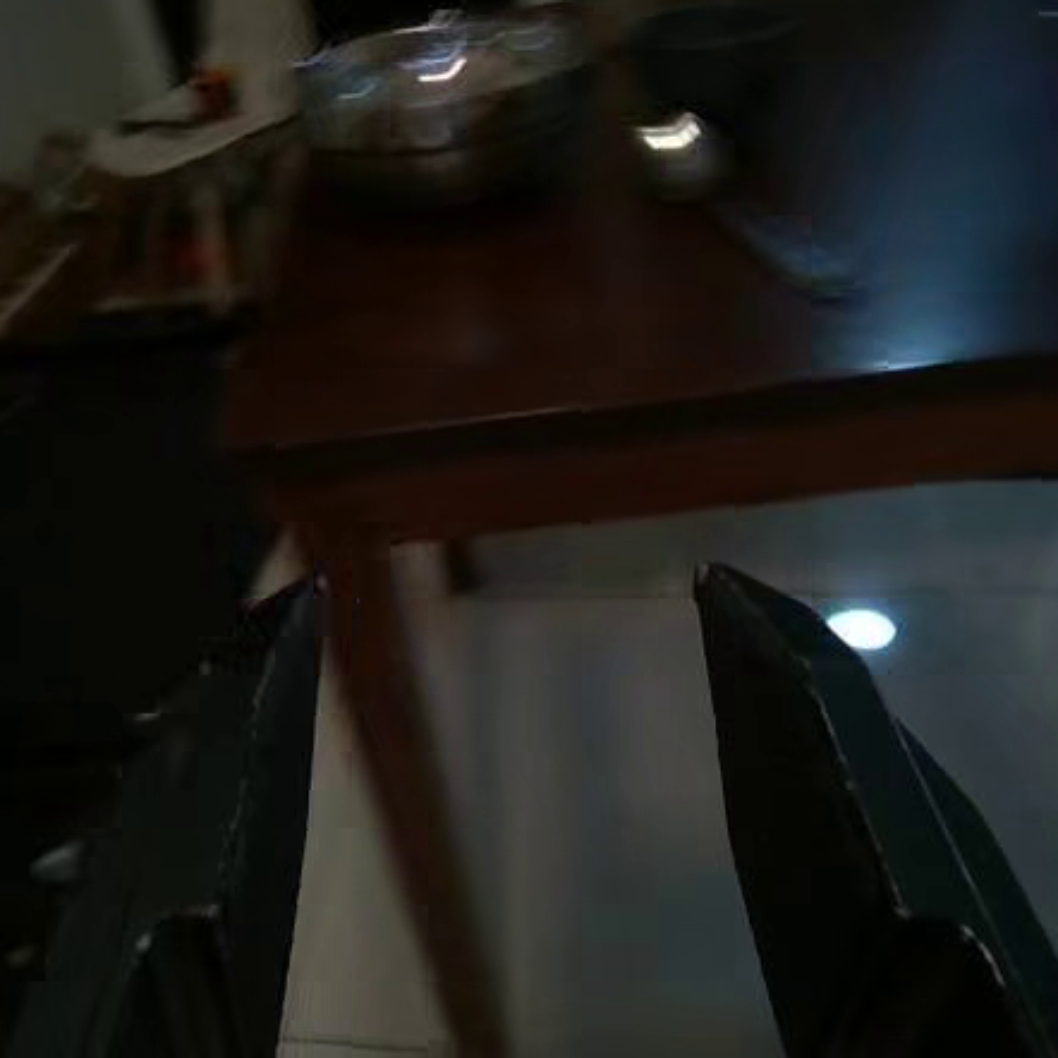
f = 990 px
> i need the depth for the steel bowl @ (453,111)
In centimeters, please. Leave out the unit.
50.1
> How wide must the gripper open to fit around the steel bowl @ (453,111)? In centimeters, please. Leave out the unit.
15.1
